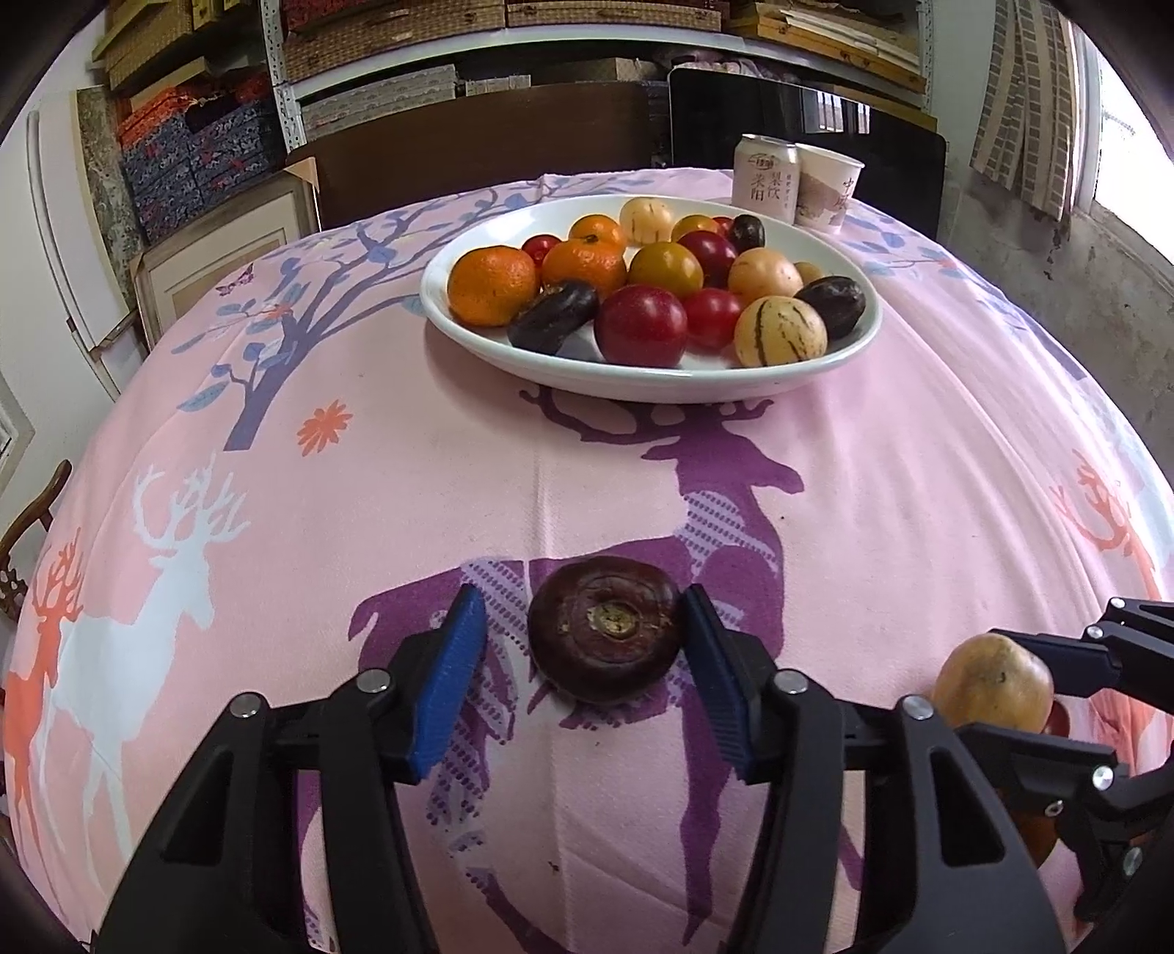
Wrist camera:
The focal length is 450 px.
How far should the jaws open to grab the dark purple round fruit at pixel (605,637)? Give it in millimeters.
37mm
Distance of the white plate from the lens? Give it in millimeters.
143mm
